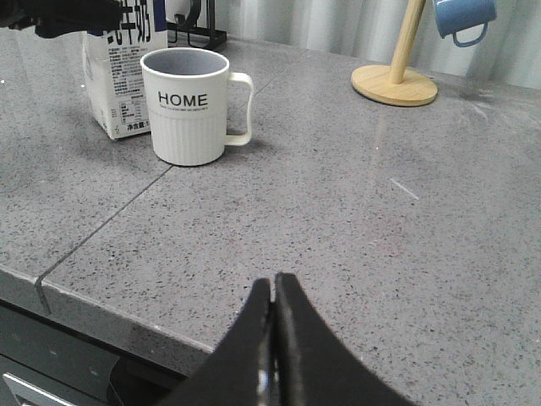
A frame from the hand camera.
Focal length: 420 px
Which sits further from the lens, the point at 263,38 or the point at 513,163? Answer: the point at 263,38
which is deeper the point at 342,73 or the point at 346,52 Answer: the point at 346,52
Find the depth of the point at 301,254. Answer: around 0.333 m
